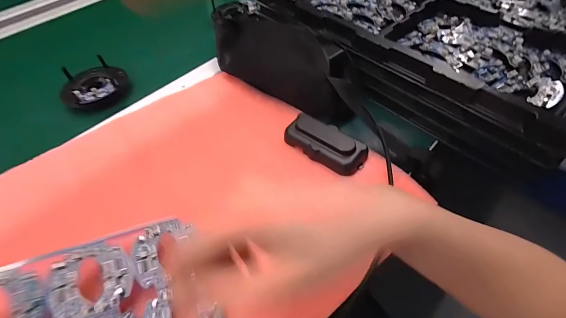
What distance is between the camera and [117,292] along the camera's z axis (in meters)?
0.27

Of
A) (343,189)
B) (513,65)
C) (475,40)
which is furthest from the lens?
(475,40)

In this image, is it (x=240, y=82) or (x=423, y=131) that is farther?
(x=240, y=82)

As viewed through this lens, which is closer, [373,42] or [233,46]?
[373,42]

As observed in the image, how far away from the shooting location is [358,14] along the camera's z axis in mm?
489

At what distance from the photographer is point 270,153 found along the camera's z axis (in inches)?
15.99

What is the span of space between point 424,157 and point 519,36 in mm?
240

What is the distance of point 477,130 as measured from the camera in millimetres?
363

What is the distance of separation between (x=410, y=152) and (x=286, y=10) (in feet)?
1.02

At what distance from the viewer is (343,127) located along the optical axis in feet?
1.43

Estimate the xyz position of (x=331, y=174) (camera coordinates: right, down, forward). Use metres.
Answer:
(0.059, 0.019, 0.363)

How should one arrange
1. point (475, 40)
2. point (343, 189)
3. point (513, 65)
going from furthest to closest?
point (475, 40) → point (513, 65) → point (343, 189)

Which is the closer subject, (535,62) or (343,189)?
(343,189)

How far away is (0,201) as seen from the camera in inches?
14.03

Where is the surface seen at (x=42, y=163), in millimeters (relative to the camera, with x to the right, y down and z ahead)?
(-316, 6, 391)

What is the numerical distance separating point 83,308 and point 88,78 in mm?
386

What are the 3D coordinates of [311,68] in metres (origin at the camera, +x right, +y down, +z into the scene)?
(0.040, -0.126, 0.411)

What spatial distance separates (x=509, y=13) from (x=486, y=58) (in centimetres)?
13.7

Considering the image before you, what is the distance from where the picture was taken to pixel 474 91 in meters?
0.34

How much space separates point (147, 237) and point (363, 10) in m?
0.46

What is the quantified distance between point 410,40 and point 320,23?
0.442ft

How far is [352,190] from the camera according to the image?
0.34m

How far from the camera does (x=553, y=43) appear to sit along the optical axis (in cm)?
40.2
